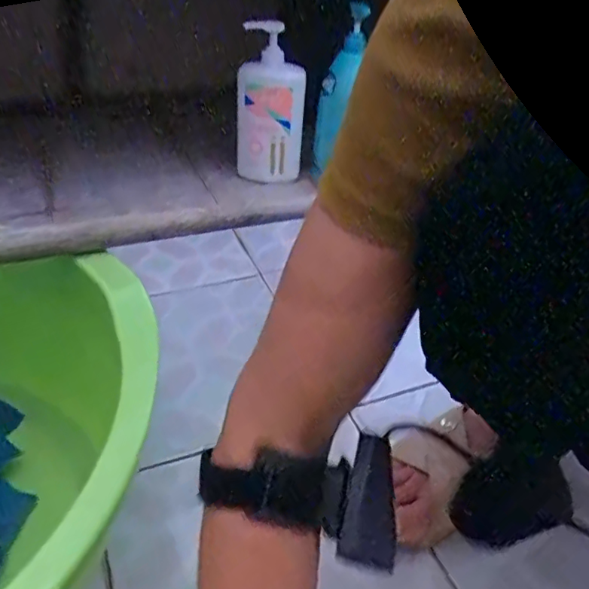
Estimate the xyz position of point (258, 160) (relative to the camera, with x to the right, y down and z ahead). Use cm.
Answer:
(-5.7, -21.3, 85.7)

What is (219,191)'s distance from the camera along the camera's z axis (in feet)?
2.735

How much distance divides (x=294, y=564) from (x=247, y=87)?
2.252ft

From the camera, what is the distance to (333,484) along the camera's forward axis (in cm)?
30.3

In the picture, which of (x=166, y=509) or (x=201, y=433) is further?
(x=201, y=433)

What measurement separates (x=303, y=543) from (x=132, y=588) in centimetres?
18.5

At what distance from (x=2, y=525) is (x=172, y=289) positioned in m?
0.331

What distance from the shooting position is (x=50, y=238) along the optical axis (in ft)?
1.271

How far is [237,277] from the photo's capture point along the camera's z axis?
0.697 m

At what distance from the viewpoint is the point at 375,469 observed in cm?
30.4

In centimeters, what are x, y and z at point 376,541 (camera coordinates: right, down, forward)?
(4.4, 13.3, 29.2)

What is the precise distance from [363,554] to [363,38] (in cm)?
69.6

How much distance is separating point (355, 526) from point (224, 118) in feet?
2.063

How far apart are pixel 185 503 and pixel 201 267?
0.328 metres

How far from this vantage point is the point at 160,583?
0.413 m

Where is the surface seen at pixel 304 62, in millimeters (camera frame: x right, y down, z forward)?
(15, -341, 798)

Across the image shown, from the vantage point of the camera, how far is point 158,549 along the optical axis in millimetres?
438

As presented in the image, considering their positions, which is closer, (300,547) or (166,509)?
(300,547)

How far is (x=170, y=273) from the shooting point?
2.308 feet

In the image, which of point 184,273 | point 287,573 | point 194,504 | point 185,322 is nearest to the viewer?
point 287,573

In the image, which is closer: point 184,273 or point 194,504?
point 194,504

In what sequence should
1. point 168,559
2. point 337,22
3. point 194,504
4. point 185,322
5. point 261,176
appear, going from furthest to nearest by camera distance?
1. point 261,176
2. point 337,22
3. point 185,322
4. point 194,504
5. point 168,559

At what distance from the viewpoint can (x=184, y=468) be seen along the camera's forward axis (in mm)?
504
